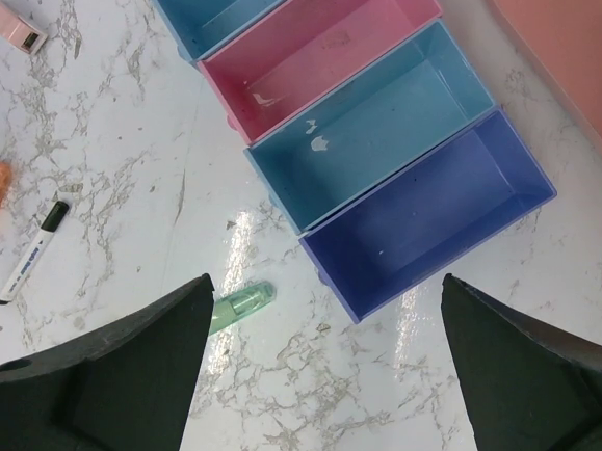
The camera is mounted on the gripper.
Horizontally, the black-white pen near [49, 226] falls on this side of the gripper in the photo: left
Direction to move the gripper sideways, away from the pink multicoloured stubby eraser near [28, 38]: right.
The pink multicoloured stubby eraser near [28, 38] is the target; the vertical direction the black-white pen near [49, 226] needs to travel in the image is up.
